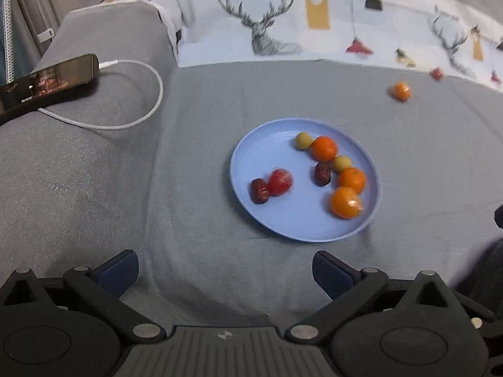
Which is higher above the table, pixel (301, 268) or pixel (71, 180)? pixel (71, 180)
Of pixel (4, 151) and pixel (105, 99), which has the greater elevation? pixel (4, 151)
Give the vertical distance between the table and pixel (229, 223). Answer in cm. 0.0
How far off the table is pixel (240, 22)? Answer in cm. 5.2
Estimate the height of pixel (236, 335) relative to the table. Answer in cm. 21.9
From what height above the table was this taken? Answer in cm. 28.9
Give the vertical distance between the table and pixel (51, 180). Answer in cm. 14.5
